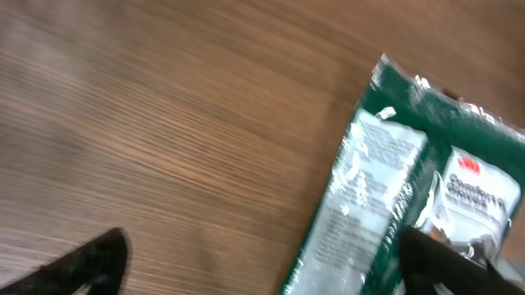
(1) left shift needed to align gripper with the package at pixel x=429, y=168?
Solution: Nope
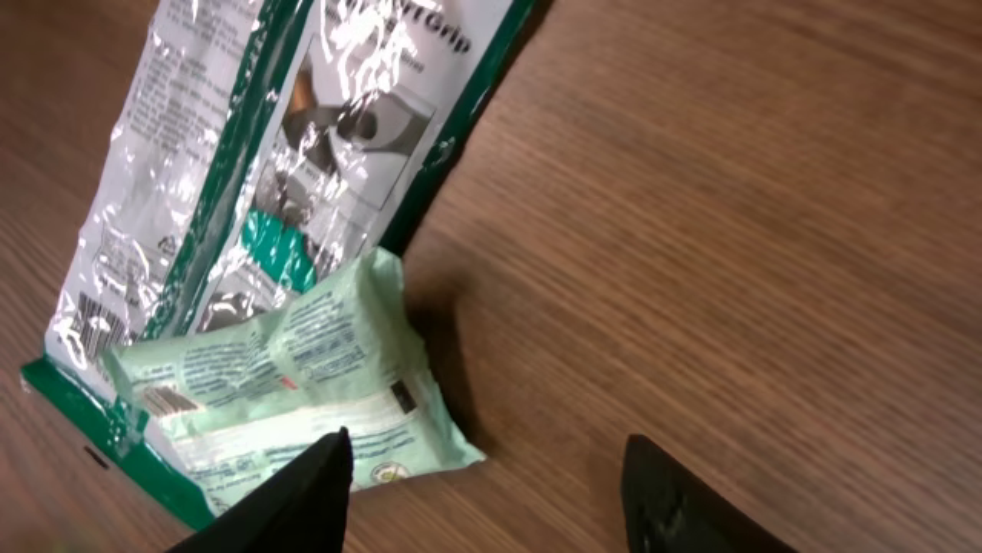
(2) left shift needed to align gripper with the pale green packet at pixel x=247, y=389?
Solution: Yep
